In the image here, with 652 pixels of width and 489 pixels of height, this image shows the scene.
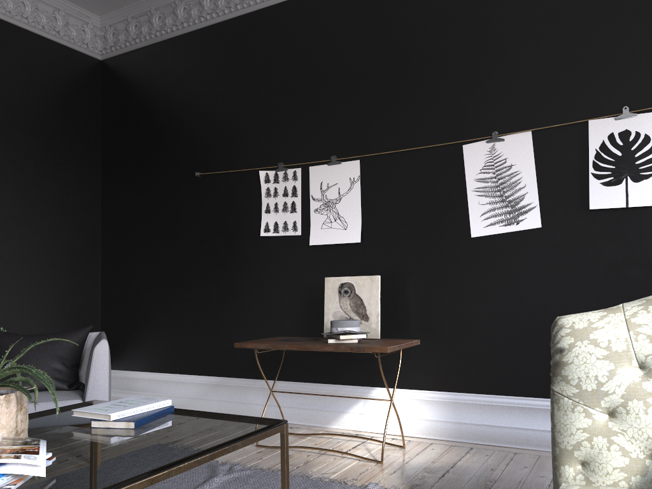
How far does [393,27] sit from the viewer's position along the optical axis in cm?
429

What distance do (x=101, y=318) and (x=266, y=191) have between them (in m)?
2.33

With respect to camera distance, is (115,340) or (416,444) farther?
(115,340)

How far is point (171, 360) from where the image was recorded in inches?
206

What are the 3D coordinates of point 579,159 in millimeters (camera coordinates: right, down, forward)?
(1622, -617, 3617)

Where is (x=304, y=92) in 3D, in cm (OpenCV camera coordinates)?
(-18, -135, 466)

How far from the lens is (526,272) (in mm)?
3745

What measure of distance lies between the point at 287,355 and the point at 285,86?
224 cm

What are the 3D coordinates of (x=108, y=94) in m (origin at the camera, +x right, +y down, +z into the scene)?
(-2.25, -1.66, 5.83)

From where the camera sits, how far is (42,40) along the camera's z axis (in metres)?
5.33

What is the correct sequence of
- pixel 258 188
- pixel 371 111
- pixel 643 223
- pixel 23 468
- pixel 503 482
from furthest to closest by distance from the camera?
pixel 258 188 → pixel 371 111 → pixel 643 223 → pixel 503 482 → pixel 23 468

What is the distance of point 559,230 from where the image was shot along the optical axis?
3656 mm

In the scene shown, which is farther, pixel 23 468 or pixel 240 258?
pixel 240 258

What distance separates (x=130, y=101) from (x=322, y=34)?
2.23 meters

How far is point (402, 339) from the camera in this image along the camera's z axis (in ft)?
13.6

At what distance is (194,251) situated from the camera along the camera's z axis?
517 centimetres

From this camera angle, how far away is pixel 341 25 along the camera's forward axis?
4513mm

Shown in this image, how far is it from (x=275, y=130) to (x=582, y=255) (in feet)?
8.55

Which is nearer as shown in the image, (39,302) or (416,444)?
(416,444)

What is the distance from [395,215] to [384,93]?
940 millimetres

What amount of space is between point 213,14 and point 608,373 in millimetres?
4607

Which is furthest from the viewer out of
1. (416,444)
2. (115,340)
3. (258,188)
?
(115,340)

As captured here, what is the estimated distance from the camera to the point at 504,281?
381 centimetres
